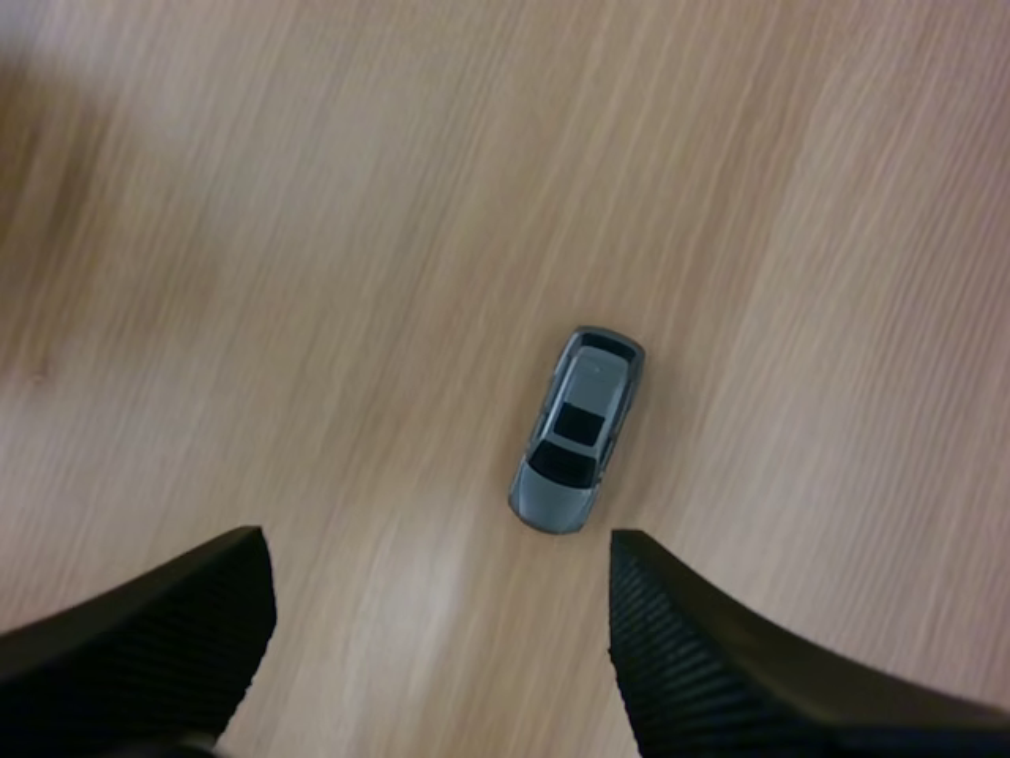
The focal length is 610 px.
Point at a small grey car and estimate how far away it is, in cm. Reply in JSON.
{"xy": [579, 431], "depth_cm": 19.2}
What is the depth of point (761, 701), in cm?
6.1
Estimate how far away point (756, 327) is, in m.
0.210
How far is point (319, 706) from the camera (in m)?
0.215
